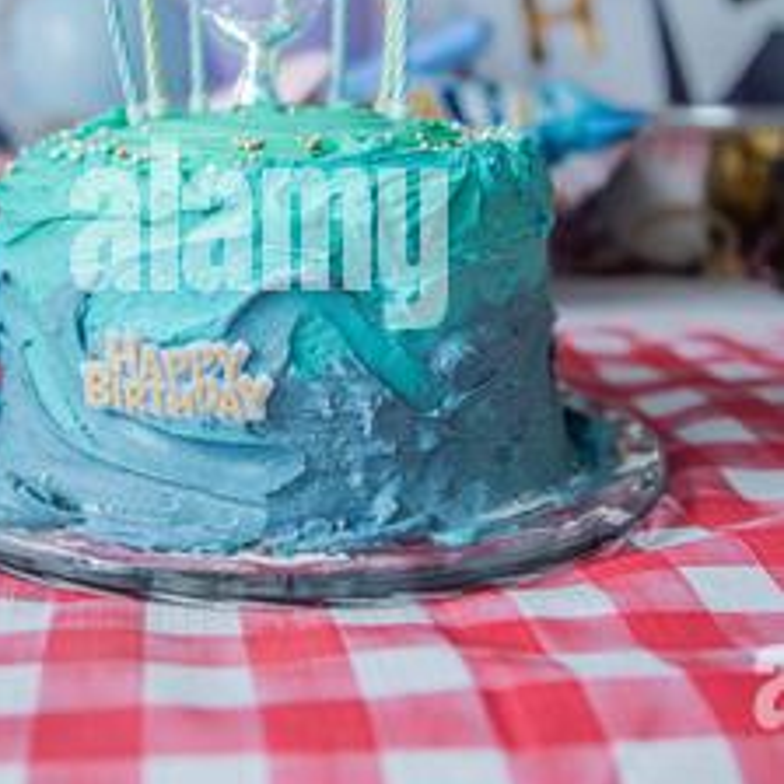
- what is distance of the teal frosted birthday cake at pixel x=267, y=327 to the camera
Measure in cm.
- Roughly 93.9 centimetres.
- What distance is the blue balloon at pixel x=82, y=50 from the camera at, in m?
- Around 1.924 metres.
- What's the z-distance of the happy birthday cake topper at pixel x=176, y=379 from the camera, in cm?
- 94.5 centimetres from the camera.
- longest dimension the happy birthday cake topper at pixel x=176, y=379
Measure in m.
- Approximately 0.068 metres.
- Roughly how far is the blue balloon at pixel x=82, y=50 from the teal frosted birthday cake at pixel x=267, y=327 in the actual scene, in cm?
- Around 101.1 centimetres.
